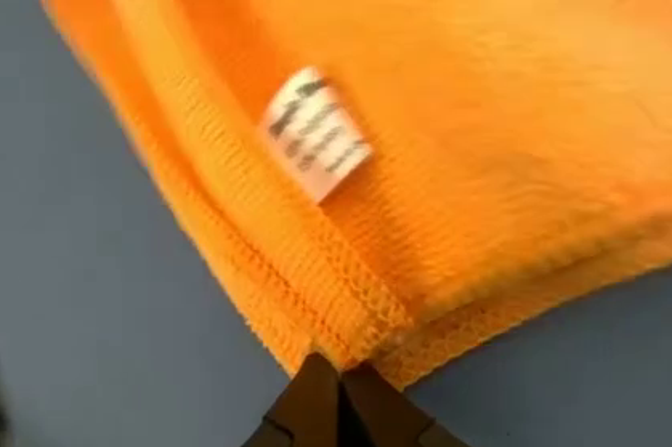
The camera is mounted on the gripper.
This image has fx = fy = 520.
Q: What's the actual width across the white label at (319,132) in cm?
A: 1.6 centimetres
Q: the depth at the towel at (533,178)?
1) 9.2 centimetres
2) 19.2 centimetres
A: 1
